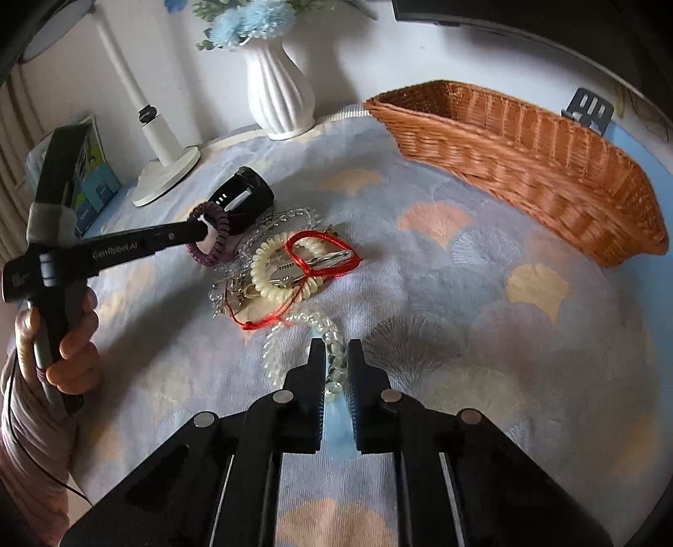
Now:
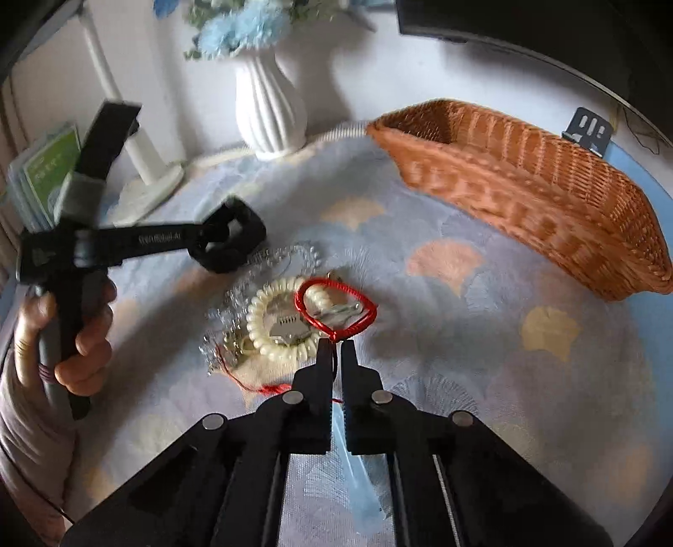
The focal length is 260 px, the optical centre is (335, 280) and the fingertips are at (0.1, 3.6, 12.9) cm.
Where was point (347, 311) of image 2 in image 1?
[339, 257]
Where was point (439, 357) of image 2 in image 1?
[422, 300]
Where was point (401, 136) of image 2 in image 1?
[395, 110]
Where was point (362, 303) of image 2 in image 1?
[353, 252]
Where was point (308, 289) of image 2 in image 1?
[304, 239]
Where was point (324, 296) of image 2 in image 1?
[320, 246]
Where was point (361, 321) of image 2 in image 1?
[350, 263]
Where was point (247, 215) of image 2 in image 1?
[257, 181]
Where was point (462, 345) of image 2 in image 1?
[445, 292]
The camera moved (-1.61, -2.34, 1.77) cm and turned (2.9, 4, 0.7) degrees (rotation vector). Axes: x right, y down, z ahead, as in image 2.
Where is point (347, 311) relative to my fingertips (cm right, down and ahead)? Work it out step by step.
Same point in image 1: (339, 257)
Lens distortion: small
With the camera's turn undone = (339, 257) rotated by (-2.9, -4, -0.7) degrees = (321, 270)
Shift in y = 270 - 311 = -41 px
Pixels from centre = 270 - 280 = -10 px
Depth = (focal length * move down - pixels from centre * move ahead) / shift = (260 * (-2.34) - (-10) * 1.77) / (-41) = (-608.4 - (-17.7)) / (-41) = -590.7 / (-41) = 14.4 cm
Right of the camera = (x - centre x) * depth / focal length = (347 - 335) * 14.4 / 260 = 0.7 cm
Down from the camera = (y - centre y) * depth / focal length = (311 - 280) * 14.4 / 260 = 1.7 cm
From the fingertips = (right, down, depth) - fingertips = (0.7, 1.7, 14.4) - (0.1, 3.6, 12.9) = (0.6, -1.9, 1.5) cm
Between the fingers? no
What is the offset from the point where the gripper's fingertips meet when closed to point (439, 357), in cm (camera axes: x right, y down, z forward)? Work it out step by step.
Same point in image 1: (422, 300)
Lens distortion: too large to triangulate
Estimated depth ≈ 13.0 cm
Right of the camera ≈ 5.7 cm
Down from the camera ≈ 4.2 cm
From the fingertips = (right, down, depth) - fingertips = (5.7, 4.2, 13.0) - (0.1, 3.6, 12.9) = (5.6, 0.6, 0.1) cm
Between the fingers? no
